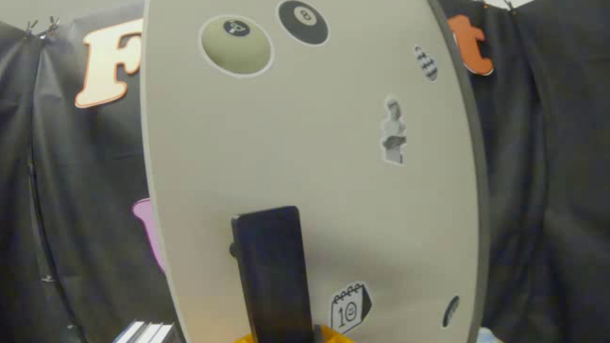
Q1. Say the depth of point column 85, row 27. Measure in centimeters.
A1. Maybe 66.7 cm.

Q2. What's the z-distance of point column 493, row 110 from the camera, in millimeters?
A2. 690 mm or so.

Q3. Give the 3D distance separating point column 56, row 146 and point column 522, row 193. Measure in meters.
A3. The distance is about 1.292 m.

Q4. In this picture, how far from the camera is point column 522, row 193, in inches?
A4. Close to 27.4 in.

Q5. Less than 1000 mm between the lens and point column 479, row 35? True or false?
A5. True

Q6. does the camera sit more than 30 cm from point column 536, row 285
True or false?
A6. True

